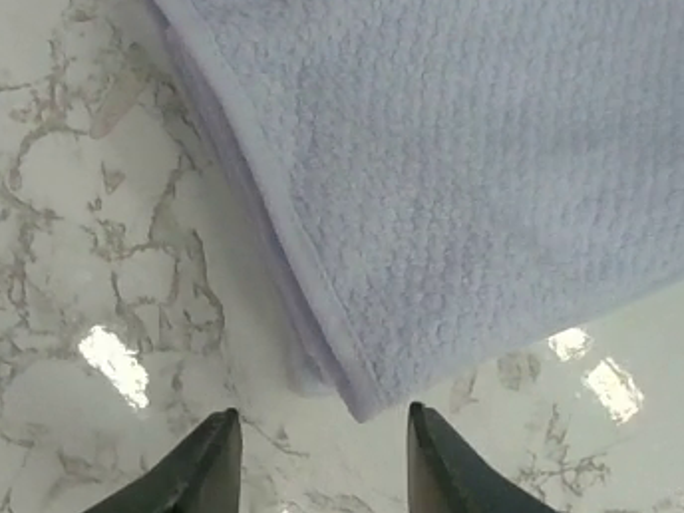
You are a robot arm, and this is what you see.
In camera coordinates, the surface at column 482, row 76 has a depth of 201 mm.
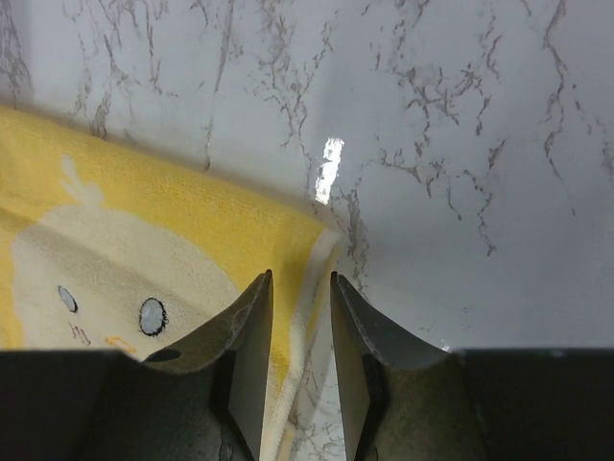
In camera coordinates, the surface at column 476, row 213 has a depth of 133 mm.
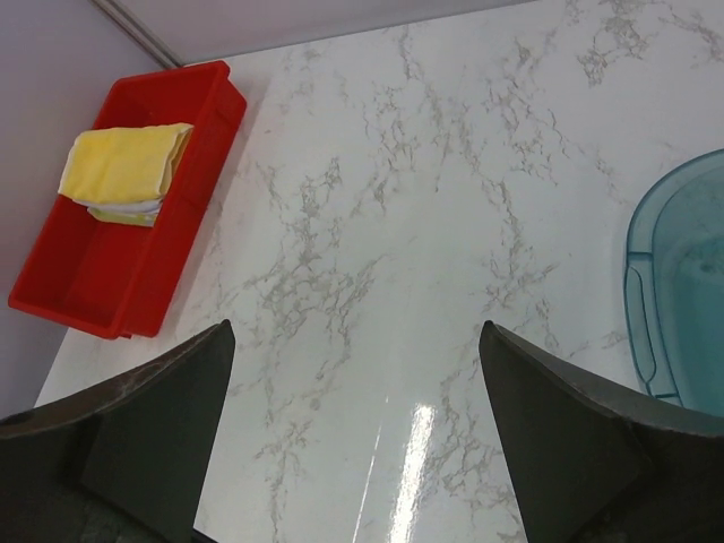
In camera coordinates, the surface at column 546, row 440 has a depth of 98 mm.
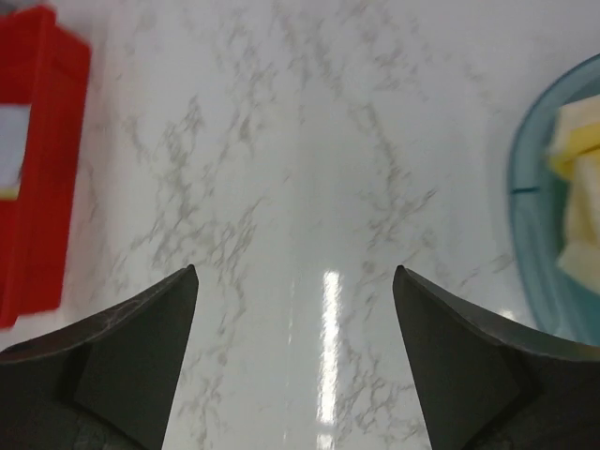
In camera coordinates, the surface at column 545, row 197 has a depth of 245 mm.
